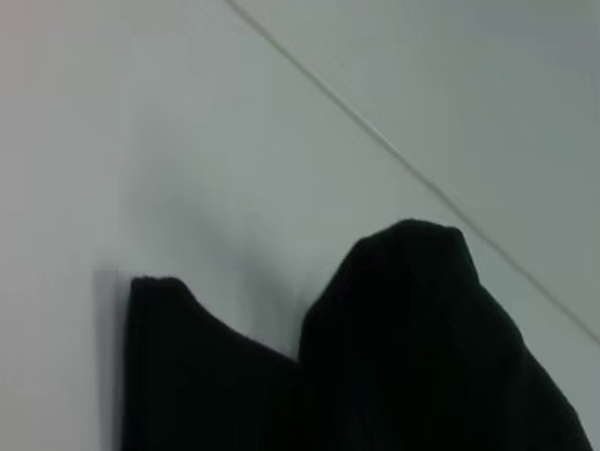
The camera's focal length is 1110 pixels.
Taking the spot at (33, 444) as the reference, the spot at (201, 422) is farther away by 3.7 centimeters.
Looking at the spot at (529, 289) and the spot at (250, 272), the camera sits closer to the spot at (250, 272).
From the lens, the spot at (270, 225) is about 32.0 centimeters away.
